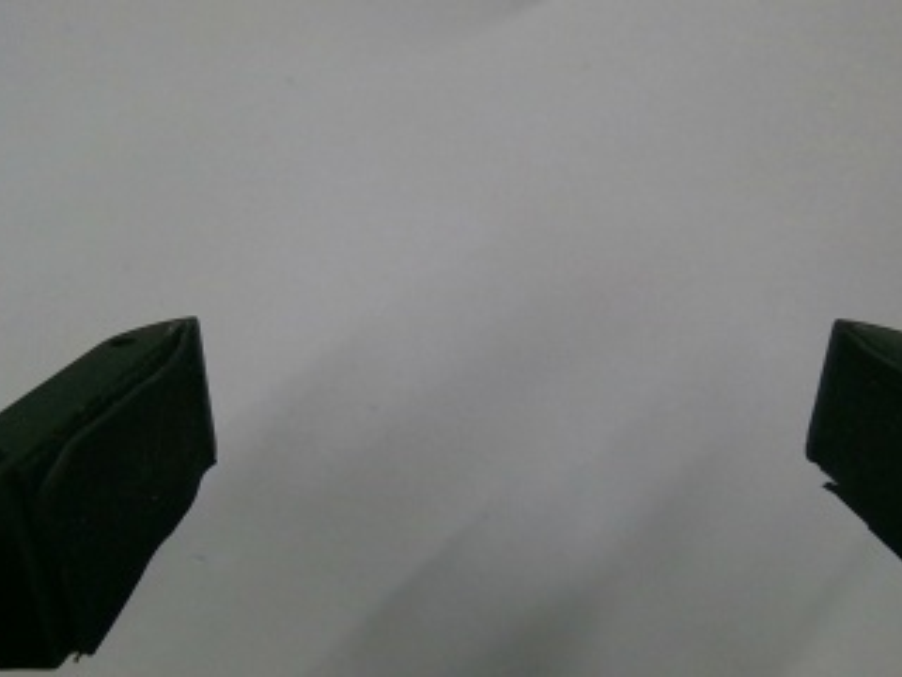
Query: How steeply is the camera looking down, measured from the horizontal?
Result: 58°
